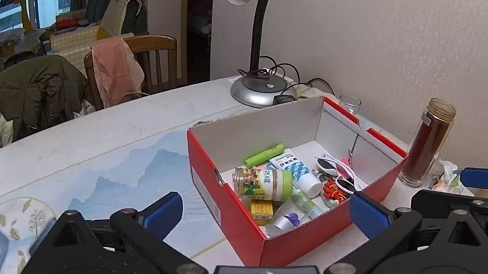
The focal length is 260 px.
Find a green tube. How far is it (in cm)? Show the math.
Location: (266, 155)
Endpoints: (244, 165), (284, 147)
Size in the image = √((284 − 244)² + (165 − 147)²) = 44 px
Actual size ≈ 8.6 cm
Distance from the camera = focal length × actual size ÷ size in the image = 260 × 8.6 ÷ 44 = 50.8 cm
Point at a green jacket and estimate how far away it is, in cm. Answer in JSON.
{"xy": [54, 92], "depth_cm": 90.4}
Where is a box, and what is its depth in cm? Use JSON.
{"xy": [314, 127], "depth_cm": 55.0}
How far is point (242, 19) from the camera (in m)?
1.035
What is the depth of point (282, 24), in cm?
88.2
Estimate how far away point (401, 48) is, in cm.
60.6
